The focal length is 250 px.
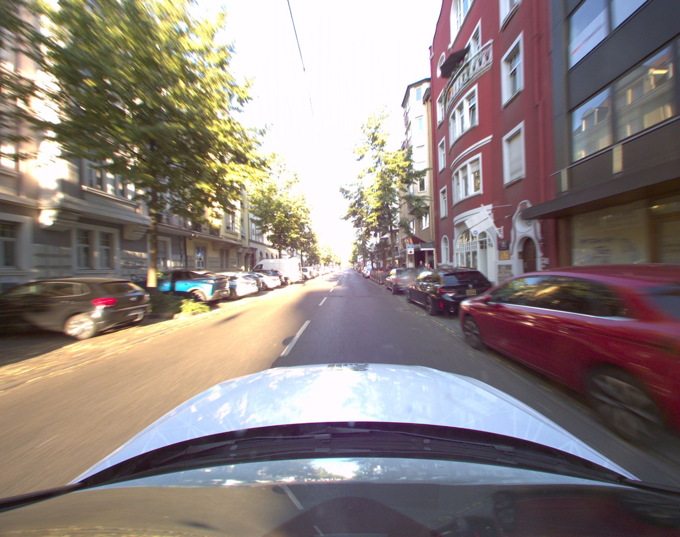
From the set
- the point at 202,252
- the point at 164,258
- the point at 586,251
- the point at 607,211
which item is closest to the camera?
the point at 607,211

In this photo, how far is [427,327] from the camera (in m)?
6.75

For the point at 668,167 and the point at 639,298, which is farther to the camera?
the point at 668,167

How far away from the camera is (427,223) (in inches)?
943

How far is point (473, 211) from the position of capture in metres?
14.1

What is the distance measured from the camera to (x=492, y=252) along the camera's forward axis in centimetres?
1313

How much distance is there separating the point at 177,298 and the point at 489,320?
10.7 m

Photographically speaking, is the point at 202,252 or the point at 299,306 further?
the point at 202,252

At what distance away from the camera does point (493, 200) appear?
42.1 ft

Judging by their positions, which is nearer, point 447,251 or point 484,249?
point 484,249

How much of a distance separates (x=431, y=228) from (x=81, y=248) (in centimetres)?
2257

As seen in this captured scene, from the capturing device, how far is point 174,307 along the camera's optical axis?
923 cm

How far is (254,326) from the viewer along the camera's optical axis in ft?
23.4

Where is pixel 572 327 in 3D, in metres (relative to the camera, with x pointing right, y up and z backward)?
(2.36, -0.62, -2.64)

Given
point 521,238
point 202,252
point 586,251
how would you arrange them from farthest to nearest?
point 202,252
point 521,238
point 586,251

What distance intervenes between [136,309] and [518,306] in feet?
29.2

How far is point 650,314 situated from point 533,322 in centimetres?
116

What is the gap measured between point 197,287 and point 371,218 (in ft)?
39.1

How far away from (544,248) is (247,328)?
1077cm

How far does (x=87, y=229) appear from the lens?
474 inches

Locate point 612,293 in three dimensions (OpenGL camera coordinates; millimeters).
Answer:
(2516, -249, -2393)

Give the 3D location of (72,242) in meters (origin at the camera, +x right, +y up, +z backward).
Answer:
(-12.16, 1.10, -11.37)

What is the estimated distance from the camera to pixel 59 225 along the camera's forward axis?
10.5 meters
